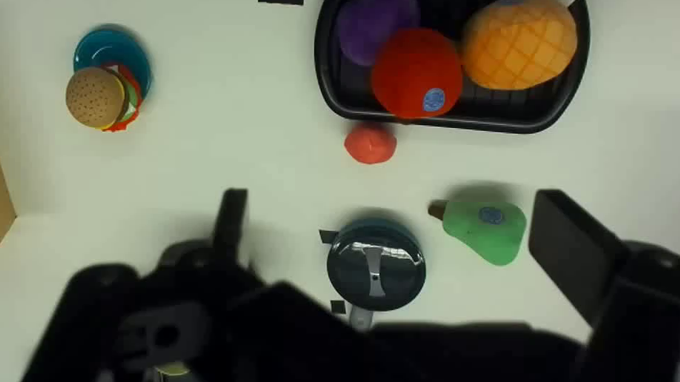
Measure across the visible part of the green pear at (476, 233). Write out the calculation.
Physical size ≈ 5.3 cm
Endpoints: (476, 253), (478, 202)
Size in pixels = √((478 − 476)² + (253 − 202)²) = 51 px
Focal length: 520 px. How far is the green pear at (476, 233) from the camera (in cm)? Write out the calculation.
Distance from the camera = focal length × physical size ÷ size in pixels = 520 × 5.3 ÷ 51 = 54.0 cm
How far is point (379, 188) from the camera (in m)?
0.603
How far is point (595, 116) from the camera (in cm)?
53.1
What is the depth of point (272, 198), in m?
0.637
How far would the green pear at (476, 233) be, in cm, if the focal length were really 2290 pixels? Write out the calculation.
Distance from the camera = focal length × physical size ÷ size in pixels = 2290 × 5.3 ÷ 51 = 238.0 cm
